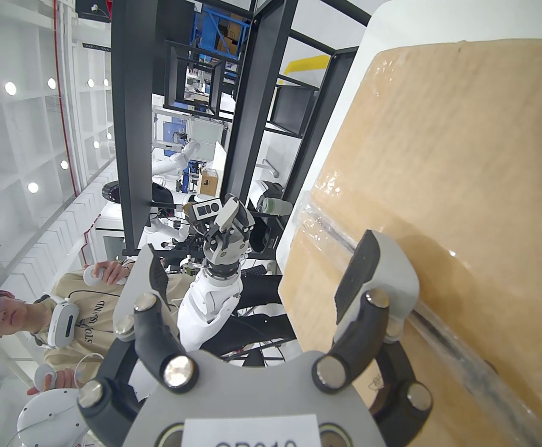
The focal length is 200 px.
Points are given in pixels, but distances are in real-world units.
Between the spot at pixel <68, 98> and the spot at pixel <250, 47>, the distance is 4888 millimeters.
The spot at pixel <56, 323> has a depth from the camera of 668 millimeters.
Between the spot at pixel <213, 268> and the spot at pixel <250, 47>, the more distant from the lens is the spot at pixel <250, 47>.
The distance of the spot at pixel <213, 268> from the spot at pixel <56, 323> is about 787 millimeters.
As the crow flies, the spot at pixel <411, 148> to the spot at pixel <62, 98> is 5583 millimeters.
